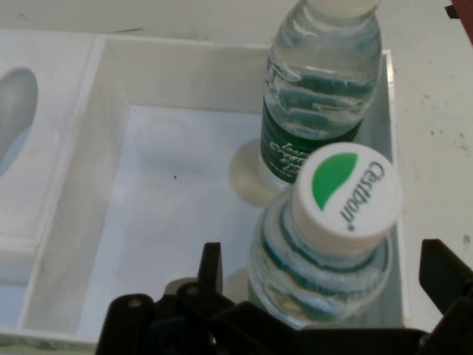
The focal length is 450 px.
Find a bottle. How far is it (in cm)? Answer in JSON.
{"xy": [319, 264], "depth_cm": 15.5}
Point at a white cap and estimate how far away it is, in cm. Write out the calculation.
Pixel: (345, 203)
Endpoints: (327, 252), (365, 146)
Span in pixels = √((365 - 327)² + (252 - 146)²) = 113 px
Actual span ≈ 3.6 cm
Depth = focal length × actual span / span in pixels = 450 × 3.6 / 113 = 14.3 cm
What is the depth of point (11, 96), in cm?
32.0
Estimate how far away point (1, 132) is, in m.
0.332
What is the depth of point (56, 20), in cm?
42.6
